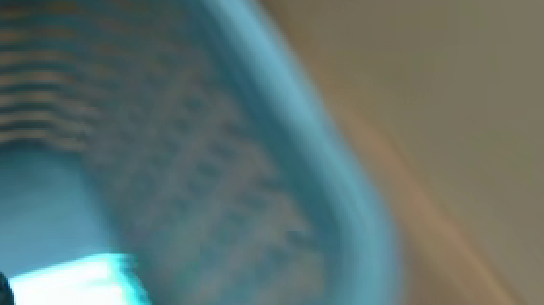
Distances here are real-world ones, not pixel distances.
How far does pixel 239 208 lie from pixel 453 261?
1.273 ft

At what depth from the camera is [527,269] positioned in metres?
0.64

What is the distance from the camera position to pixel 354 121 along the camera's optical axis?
0.73m

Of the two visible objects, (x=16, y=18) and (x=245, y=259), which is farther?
(x=16, y=18)

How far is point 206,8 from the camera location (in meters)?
0.34

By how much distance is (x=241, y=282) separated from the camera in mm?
372

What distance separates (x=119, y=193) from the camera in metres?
0.46

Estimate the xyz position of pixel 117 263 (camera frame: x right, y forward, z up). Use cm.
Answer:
(-11.1, 48.3, -7.9)

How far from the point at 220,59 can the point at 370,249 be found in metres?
0.13

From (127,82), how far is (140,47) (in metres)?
0.03

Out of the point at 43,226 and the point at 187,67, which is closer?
the point at 187,67

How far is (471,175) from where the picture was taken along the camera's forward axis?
0.64 m

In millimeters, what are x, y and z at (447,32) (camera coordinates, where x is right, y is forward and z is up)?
(170, 590, 116)

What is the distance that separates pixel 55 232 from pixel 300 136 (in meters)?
0.27

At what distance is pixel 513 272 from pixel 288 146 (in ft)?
1.43

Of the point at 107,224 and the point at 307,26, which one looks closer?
the point at 107,224

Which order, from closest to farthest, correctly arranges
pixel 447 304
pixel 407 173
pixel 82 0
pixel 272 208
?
pixel 272 208, pixel 82 0, pixel 447 304, pixel 407 173

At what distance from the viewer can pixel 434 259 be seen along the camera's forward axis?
0.67m

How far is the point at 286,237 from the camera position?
32.8 cm

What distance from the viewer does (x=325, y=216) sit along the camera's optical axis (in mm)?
307

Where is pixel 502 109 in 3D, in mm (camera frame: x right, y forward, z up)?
(220, 584, 40)

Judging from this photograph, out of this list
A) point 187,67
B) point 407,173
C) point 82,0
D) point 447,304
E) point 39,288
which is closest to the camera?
point 187,67

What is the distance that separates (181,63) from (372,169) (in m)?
0.38
